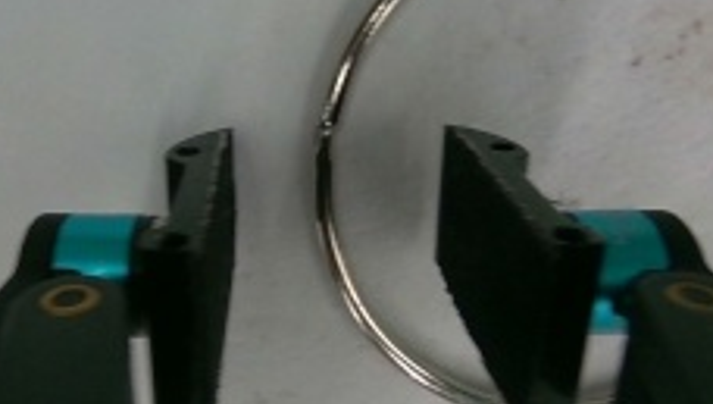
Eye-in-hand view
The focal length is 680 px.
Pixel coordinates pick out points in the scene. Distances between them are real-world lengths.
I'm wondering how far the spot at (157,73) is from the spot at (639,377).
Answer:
roughly 7.8cm
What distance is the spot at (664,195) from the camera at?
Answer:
I'd estimate 12.0cm.
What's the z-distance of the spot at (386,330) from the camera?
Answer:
Maybe 12.0cm.
